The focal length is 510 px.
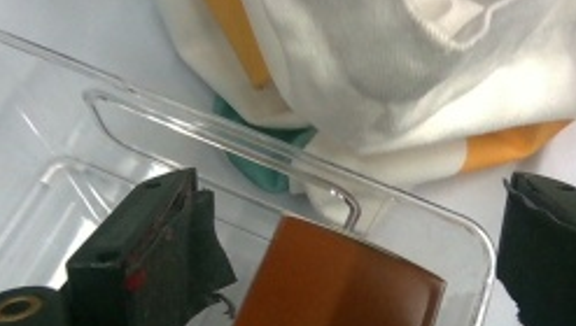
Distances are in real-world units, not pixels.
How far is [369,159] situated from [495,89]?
4.7cm

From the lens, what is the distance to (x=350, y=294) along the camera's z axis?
0.13 metres

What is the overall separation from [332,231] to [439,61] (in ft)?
0.17

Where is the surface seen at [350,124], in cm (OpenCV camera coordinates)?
(1.7, -1.0, 13.4)

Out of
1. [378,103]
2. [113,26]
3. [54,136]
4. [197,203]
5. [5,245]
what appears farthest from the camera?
[113,26]

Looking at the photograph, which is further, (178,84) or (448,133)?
(178,84)

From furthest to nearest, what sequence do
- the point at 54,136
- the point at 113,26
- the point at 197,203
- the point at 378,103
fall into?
1. the point at 113,26
2. the point at 54,136
3. the point at 378,103
4. the point at 197,203

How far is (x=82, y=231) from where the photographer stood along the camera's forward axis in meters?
0.20

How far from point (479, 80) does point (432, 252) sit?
7.3 cm

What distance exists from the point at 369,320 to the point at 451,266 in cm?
8.3

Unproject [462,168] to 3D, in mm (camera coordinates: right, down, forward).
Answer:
(67, 2, 192)

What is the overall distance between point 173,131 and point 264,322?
116mm

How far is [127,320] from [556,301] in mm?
67

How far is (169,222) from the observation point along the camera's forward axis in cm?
8.4

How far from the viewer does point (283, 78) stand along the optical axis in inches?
5.46

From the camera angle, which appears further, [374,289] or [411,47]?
[374,289]

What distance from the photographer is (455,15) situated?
16.7cm

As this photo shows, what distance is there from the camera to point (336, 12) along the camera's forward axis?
118 millimetres

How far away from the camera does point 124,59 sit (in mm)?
234

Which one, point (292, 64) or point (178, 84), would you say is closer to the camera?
point (292, 64)

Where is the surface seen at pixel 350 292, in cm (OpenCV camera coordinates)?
(1.6, 3.3, 12.9)

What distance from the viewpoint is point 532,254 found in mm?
87

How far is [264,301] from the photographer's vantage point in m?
0.13
